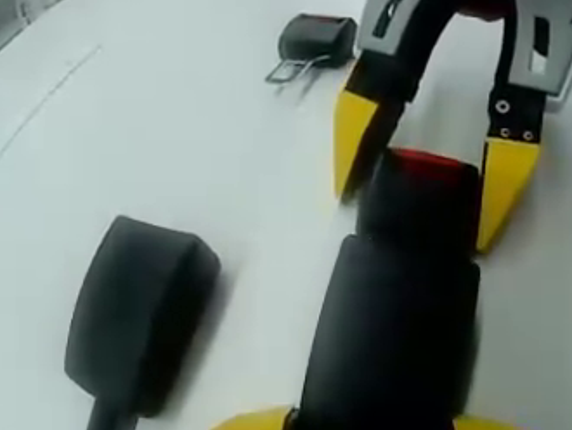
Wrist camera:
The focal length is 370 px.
| lens-to-pixel (385, 234) distance | 13 cm |
| pixel (375, 155) depth from viewpoint | 18 cm |
| viewer distance to pixel (366, 269) | 12 cm |
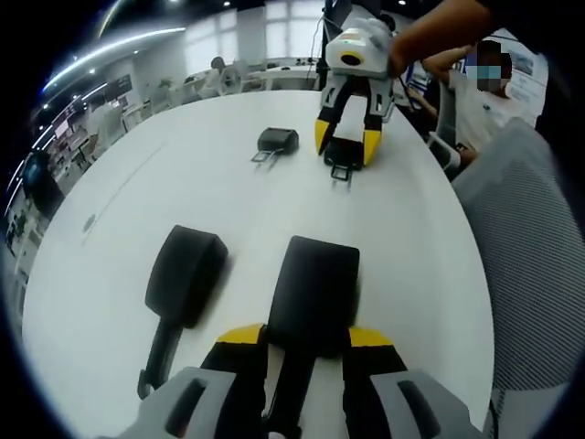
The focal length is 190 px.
| lens-to-pixel (468, 238) distance | 17 cm |
| pixel (331, 83) depth from viewpoint | 22 cm |
| viewer distance to pixel (462, 187) | 22 cm |
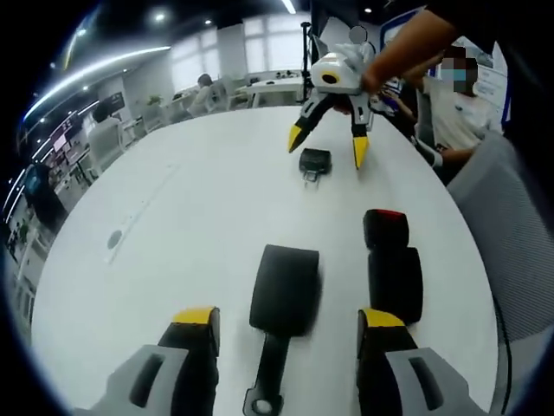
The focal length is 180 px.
| lens-to-pixel (254, 103) distance | 209 cm |
| pixel (182, 324) depth from viewpoint | 8 cm |
| viewer distance to pixel (311, 332) | 14 cm |
